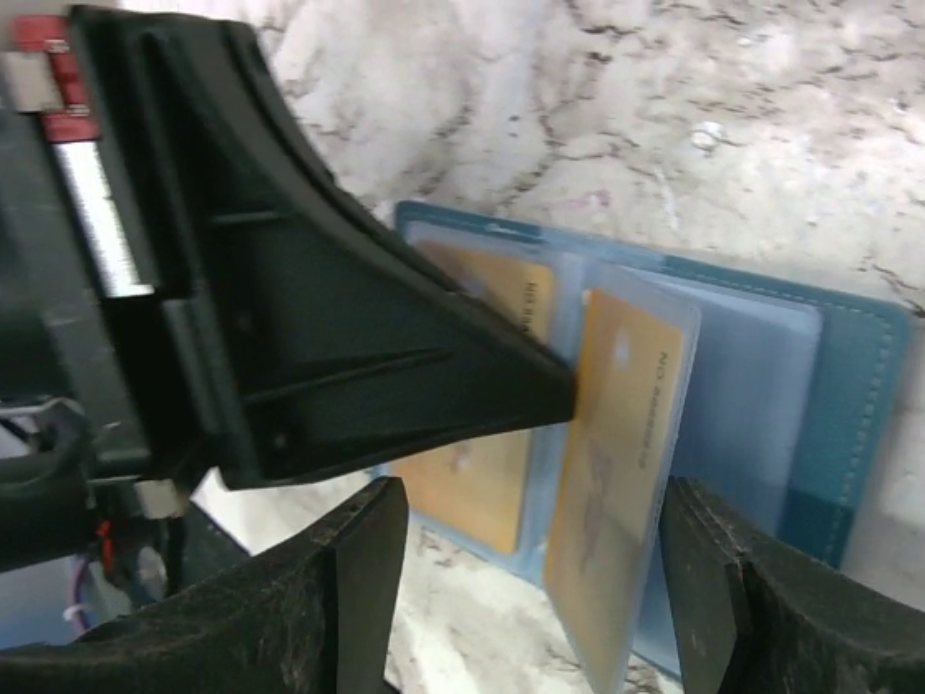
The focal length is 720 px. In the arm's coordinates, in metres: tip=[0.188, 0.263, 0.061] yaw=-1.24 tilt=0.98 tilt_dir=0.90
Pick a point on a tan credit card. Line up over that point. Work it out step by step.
Tan credit card: at (632, 343)
Where the gripper would land: (608, 470)
Error right in the picture ≈ 0.006 m
Error up in the picture ≈ 0.031 m
Picture right, in the arm's axes = (cos(yaw), sin(yaw)) = (cos(-1.24), sin(-1.24)) = (0.325, -0.946)
Picture up, in the arm's axes = (-sin(yaw), cos(yaw)) = (0.946, 0.325)
Move = error right × picture right + error up × picture up = 0.006 × (0.325, -0.946) + 0.031 × (0.946, 0.325) = (0.031, 0.004) m
New position = tip + move = (0.188, 0.263) + (0.031, 0.004) = (0.219, 0.267) m
Distance to move = √(0.031² + 0.004²) = 0.031 m
Lined up to begin with (within 0.02 m)? 0.031 ≥ 0.02, so no
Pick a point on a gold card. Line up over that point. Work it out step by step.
Gold card: at (466, 479)
Where the gripper would land: (608, 470)
Error right in the picture ≈ -0.059 m
Error up in the picture ≈ -0.011 m
Picture right, in the arm's axes = (cos(yaw), sin(yaw)) = (cos(-1.24), sin(-1.24)) = (0.325, -0.946)
Picture up, in the arm's axes = (-sin(yaw), cos(yaw)) = (0.946, 0.325)
Move = error right × picture right + error up × picture up = -0.059 × (0.325, -0.946) + (-0.011) × (0.946, 0.325) = (-0.030, 0.052) m
New position = tip + move = (0.188, 0.263) + (-0.030, 0.052) = (0.158, 0.315) m
Distance to move = √((-0.030)² + 0.052²) = 0.060 m
Lined up to begin with (within 0.02 m)? 0.060 ≥ 0.02, so no
